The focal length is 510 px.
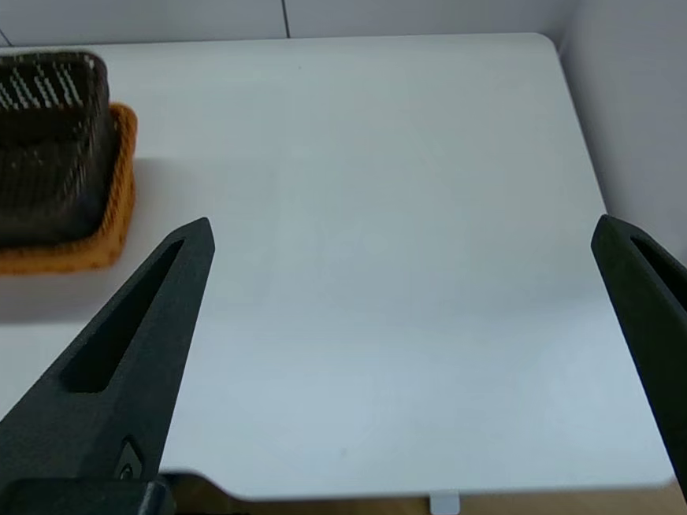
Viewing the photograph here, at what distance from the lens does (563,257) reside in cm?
56.4

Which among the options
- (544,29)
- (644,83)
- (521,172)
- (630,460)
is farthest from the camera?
(544,29)

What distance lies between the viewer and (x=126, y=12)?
0.721m

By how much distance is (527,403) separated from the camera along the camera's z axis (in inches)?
19.22

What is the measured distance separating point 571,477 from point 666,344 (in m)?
0.429

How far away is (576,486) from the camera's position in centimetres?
45.1

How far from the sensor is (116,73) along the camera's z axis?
751 millimetres

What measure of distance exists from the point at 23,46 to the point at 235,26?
0.333 m

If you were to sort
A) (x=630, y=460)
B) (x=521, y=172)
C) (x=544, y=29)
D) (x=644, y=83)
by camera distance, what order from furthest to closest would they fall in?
(x=544, y=29) > (x=521, y=172) > (x=644, y=83) > (x=630, y=460)

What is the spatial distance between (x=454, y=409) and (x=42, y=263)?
44.3cm

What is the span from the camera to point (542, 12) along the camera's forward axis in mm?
712

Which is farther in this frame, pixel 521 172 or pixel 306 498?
pixel 521 172

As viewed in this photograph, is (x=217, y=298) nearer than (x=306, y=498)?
No

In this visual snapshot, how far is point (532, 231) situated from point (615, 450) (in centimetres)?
24.4

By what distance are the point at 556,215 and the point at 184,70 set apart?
555 millimetres

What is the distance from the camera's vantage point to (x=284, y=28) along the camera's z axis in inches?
29.21

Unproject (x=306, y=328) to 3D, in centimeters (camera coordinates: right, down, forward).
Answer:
(-3.9, 7.5, 53.9)

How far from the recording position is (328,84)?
2.357 ft

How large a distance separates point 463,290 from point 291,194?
236 millimetres

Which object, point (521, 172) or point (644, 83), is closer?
point (644, 83)

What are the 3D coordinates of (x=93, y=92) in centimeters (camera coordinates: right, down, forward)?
(-26.7, -17.6, 54.5)

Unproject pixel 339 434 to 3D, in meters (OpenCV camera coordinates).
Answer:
(-0.004, 0.168, 0.484)

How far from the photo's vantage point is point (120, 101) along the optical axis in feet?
2.361
